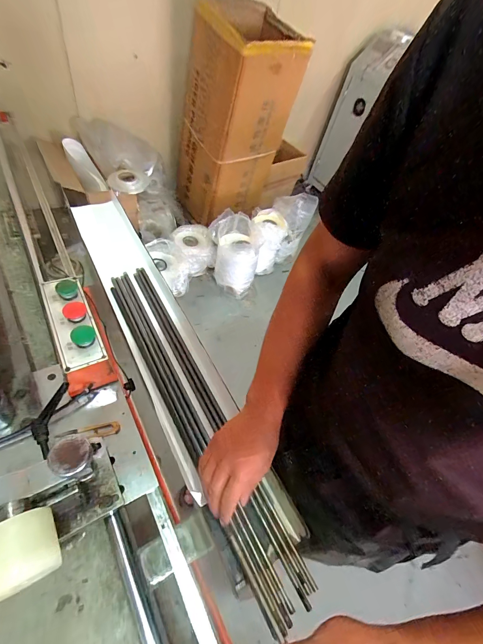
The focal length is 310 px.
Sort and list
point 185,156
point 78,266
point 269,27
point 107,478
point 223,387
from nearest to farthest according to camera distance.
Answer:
point 107,478 → point 223,387 → point 78,266 → point 269,27 → point 185,156

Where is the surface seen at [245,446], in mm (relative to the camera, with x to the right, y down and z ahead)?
(6, 176, 430)

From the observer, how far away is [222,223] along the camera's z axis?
1.75m

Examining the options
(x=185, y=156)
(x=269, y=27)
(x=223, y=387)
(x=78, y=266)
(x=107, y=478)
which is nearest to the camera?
(x=107, y=478)

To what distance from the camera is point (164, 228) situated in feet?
6.83

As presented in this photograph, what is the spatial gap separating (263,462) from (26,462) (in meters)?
0.39

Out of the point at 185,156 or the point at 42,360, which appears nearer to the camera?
the point at 42,360

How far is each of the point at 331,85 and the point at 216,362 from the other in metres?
2.15

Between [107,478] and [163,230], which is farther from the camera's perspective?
[163,230]

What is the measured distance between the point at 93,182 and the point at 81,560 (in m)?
1.79

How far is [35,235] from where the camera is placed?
91.2 centimetres

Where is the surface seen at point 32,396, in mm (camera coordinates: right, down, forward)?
(-378, 134, 547)

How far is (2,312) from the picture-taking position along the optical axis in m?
0.68

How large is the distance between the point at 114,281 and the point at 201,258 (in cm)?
110.7

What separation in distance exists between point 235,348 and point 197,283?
0.46 meters

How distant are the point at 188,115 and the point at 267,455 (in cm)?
211.2

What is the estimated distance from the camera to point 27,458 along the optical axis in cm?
49.6

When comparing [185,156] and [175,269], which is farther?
[185,156]

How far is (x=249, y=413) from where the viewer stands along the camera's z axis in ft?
1.54

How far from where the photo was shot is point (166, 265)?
1.65m

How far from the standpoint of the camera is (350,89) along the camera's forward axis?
7.538ft

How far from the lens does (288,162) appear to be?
239.4cm

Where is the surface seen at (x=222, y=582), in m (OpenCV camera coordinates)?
(-0.064, 0.857, 0.997)
